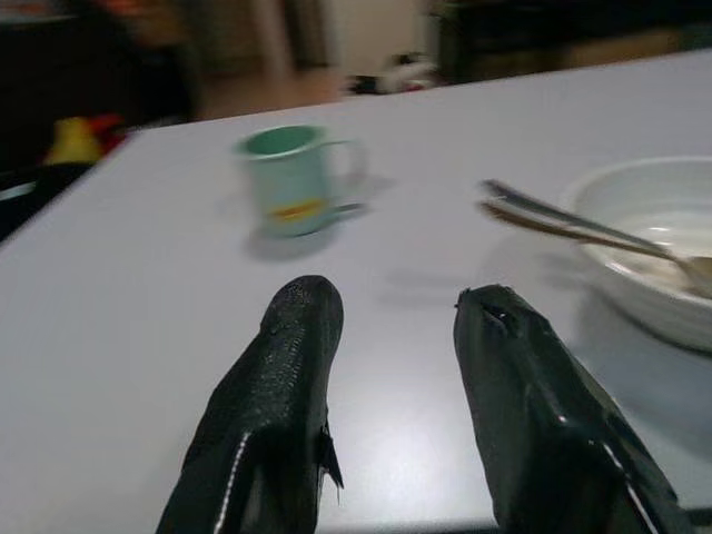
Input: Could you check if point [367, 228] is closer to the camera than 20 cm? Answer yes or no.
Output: no
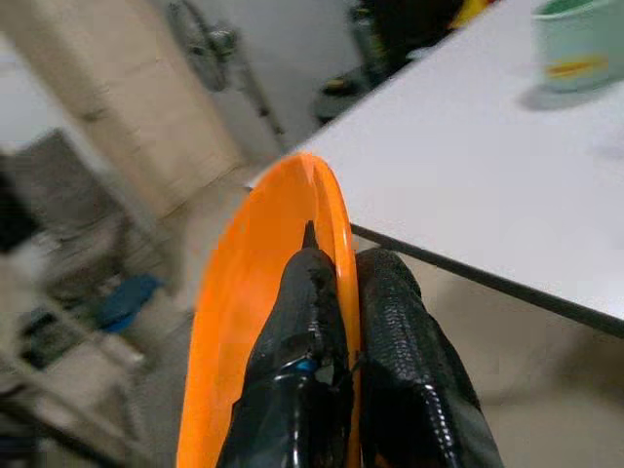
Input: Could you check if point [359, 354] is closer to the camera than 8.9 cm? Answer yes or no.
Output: yes
